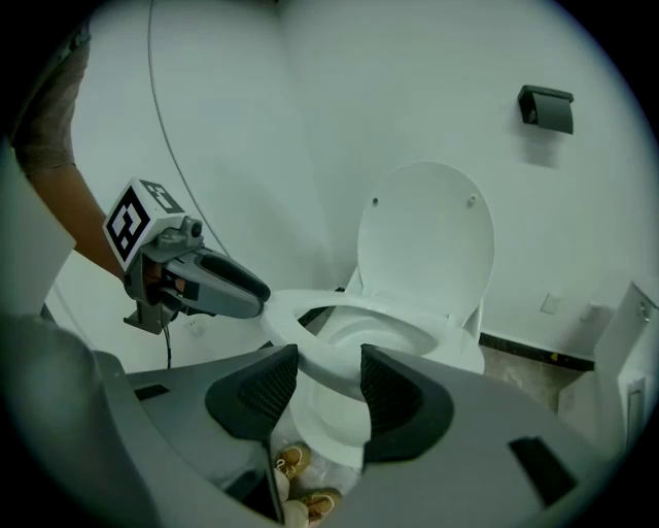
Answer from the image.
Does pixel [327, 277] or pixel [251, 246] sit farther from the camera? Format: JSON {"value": "pixel [327, 277]"}
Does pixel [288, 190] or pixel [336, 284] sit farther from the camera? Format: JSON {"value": "pixel [336, 284]"}
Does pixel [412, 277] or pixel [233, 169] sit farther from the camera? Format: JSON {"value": "pixel [233, 169]"}
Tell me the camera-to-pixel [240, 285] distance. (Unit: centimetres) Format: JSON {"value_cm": 19.5}
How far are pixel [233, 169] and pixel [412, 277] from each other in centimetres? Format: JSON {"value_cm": 83.9}
